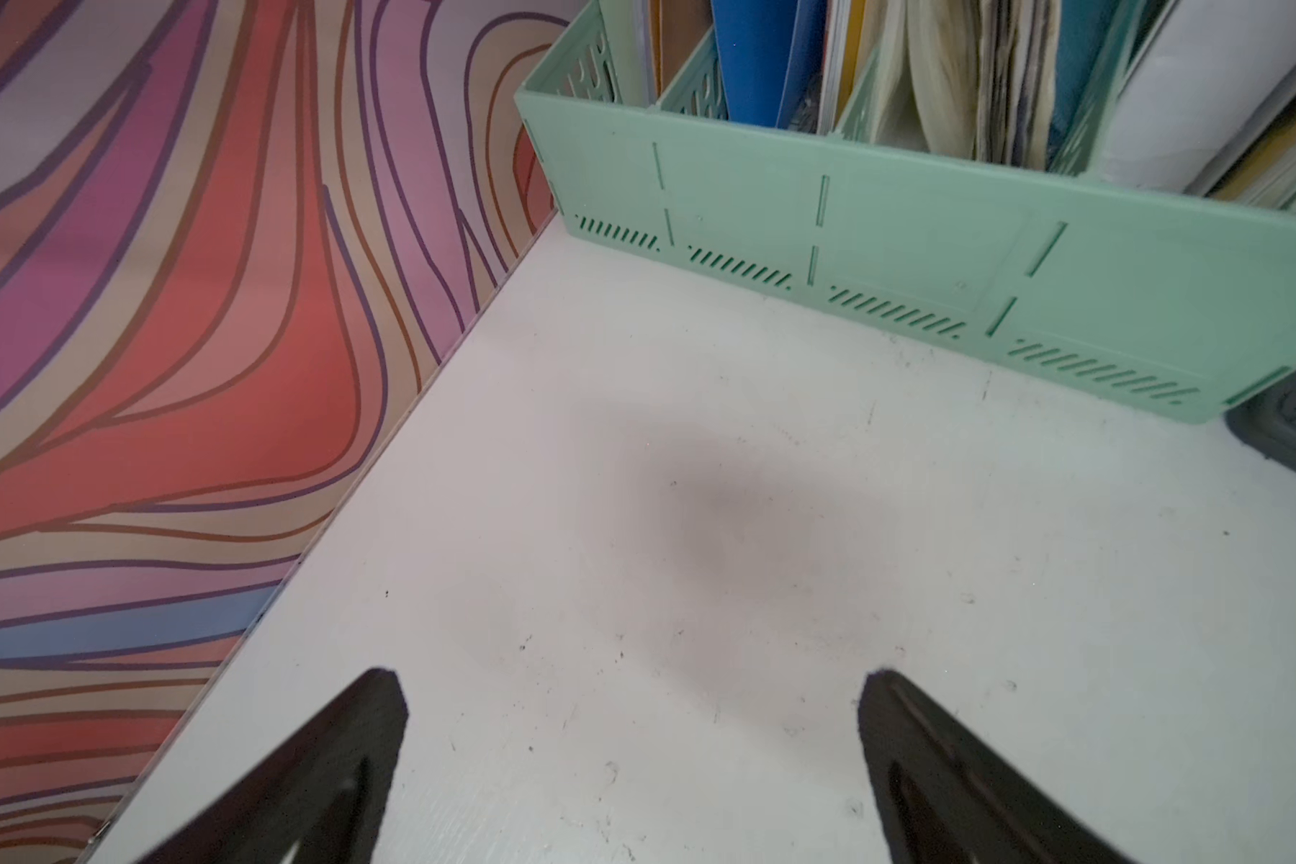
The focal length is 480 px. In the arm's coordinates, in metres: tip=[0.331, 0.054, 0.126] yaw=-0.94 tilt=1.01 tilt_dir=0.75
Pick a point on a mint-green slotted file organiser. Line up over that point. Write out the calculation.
Mint-green slotted file organiser: pixel (1147, 298)
Spot straight below the gripper: (684, 713)
Offset right in the picture: about 0.184 m
Offset up in the picture: about 0.120 m
Picture right, in the arm's axes = (cos(yaw), sin(yaw)) = (cos(-0.94), sin(-0.94)) = (0.590, -0.808)
Picture up, in the arm's axes = (-sin(yaw), cos(yaw)) = (0.808, 0.590)
Move = offset right * picture right + offset up * picture up = 0.184 * (0.590, -0.808) + 0.120 * (0.808, 0.590) = (0.206, -0.078) m
Goal = tip + move = (0.331, 0.054) + (0.206, -0.078) = (0.537, -0.024) m
Length of the move = sqrt(0.206^2 + (-0.078)^2) = 0.220 m
Already lined up (within 0.02 m)? 0.220 >= 0.02, so no
